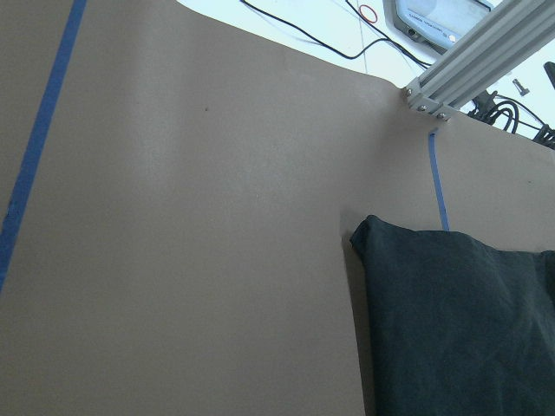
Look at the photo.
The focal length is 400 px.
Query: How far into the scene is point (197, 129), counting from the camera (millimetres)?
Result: 354 millimetres.
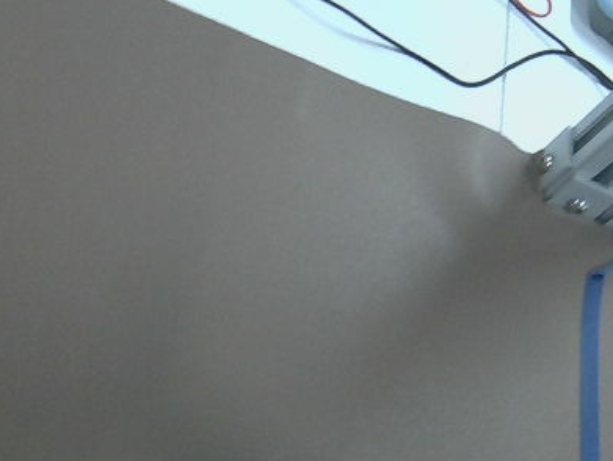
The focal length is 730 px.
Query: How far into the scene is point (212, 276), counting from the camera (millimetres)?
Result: 285 millimetres.
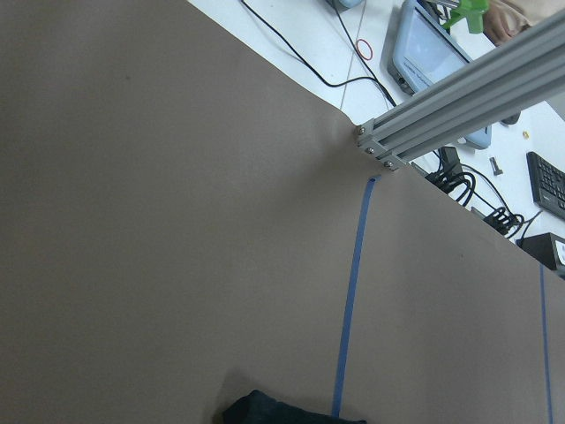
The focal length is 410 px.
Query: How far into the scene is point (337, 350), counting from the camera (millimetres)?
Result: 407 millimetres.
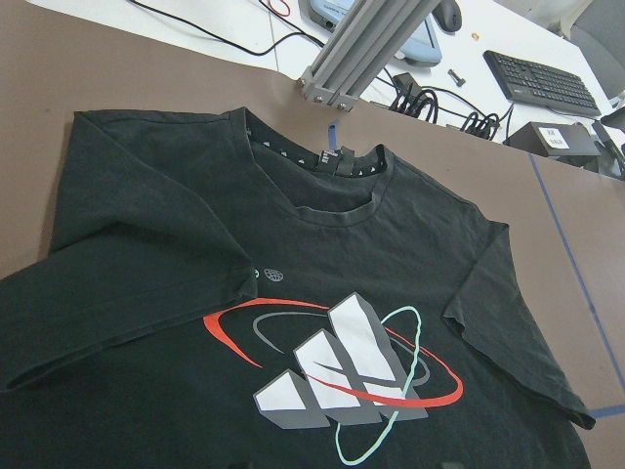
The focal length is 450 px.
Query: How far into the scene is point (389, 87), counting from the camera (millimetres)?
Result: 815 millimetres.
